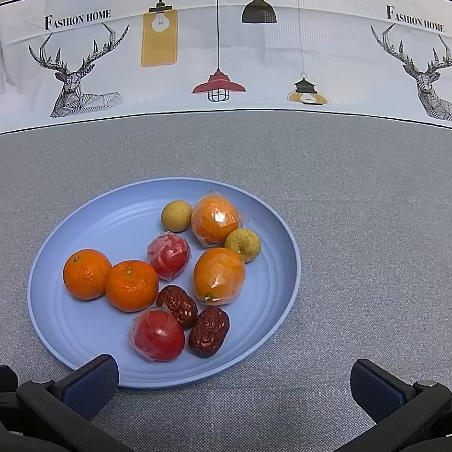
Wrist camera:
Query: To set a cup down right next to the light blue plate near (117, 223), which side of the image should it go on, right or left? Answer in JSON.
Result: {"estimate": "left"}
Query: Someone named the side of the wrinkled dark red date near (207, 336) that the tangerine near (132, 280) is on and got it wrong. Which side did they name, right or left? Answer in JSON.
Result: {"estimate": "right"}
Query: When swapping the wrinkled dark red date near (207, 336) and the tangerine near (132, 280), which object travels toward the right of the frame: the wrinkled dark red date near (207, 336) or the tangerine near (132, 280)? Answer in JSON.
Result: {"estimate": "the tangerine"}
